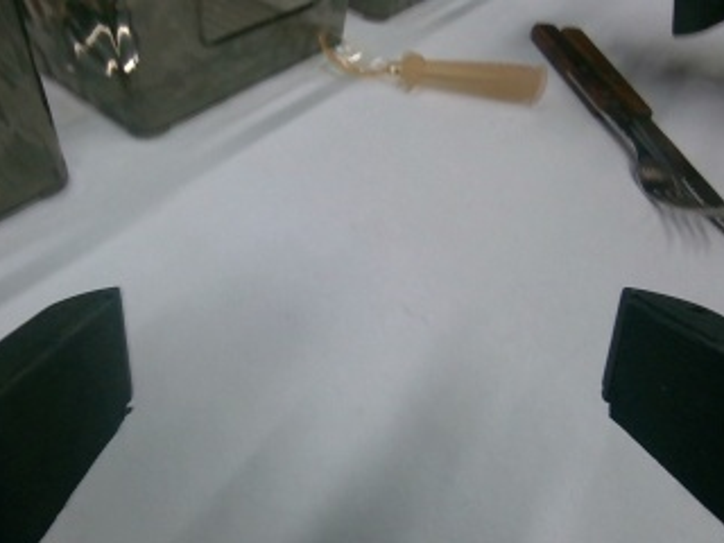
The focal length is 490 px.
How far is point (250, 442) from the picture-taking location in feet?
0.445

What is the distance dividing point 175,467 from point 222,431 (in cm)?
1.5

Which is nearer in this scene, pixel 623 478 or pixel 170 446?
pixel 170 446

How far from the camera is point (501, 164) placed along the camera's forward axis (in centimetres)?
24.5

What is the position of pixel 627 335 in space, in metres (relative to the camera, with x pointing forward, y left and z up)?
(0.084, -0.043, -0.011)

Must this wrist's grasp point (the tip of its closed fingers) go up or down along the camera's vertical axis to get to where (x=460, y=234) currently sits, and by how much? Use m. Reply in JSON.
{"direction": "up", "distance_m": 0.023}

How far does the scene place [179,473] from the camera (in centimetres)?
12.6

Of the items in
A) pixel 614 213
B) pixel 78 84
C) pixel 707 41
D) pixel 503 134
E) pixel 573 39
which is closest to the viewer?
pixel 78 84

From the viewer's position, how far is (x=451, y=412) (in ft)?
0.508

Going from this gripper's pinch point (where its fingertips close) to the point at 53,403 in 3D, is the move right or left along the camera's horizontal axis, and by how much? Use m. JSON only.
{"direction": "left", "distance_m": 0.041}

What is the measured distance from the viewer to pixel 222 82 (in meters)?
0.224

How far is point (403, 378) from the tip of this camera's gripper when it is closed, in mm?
54

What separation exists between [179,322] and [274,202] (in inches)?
2.62

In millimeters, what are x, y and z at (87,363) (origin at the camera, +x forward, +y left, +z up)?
(69, 41, -14)

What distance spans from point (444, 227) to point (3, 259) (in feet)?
0.539

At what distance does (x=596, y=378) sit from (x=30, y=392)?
0.556 feet

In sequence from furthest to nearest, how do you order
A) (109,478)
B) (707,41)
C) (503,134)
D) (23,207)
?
(707,41), (503,134), (23,207), (109,478)

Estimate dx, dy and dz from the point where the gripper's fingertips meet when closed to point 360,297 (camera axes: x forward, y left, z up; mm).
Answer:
(62, 1, -2)

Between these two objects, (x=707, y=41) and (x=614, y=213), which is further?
(x=707, y=41)

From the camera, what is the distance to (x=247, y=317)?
16.1 centimetres

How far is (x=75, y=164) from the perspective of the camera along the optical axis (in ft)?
0.624

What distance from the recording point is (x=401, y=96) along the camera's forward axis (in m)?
0.269

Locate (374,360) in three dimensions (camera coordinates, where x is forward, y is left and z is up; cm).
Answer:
(16.1, -0.4, -2.9)

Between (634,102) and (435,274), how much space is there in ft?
0.625

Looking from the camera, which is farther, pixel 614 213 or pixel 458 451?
pixel 614 213

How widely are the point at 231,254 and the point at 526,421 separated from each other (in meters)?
0.114

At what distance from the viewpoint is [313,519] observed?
12.7 cm
